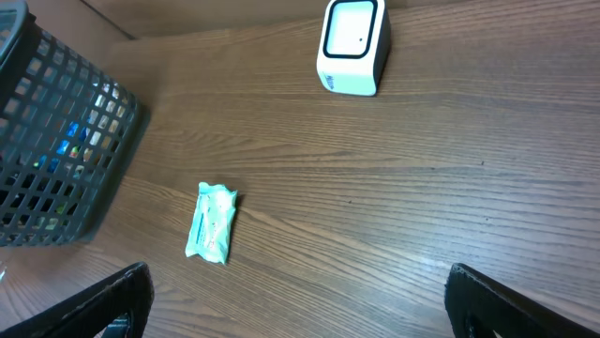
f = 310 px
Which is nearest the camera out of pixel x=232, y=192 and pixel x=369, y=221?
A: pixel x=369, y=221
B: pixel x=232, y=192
A
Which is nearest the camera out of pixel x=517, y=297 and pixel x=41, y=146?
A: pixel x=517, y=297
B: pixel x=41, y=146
A
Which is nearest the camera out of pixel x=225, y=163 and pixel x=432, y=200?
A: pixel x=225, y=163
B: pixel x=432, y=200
B
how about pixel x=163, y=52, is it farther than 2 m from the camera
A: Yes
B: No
B
